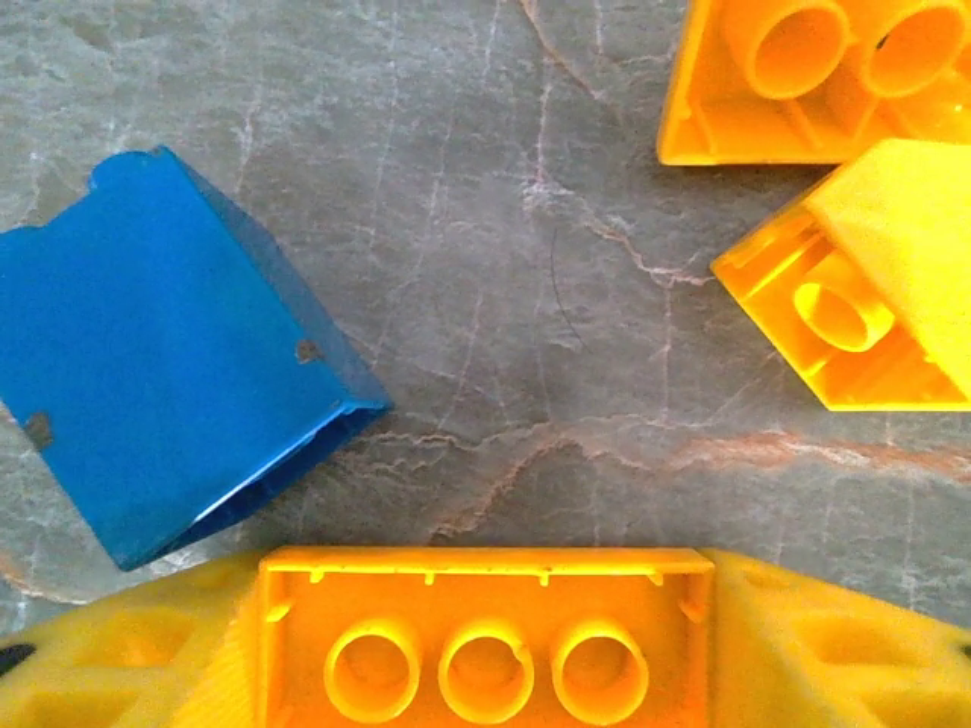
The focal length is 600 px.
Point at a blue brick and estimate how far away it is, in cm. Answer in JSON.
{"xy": [167, 395], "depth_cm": 6.6}
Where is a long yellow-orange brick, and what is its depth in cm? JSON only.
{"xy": [486, 643], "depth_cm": 8.6}
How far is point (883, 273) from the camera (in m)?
0.068
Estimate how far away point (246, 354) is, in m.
0.067
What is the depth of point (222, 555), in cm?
9.5
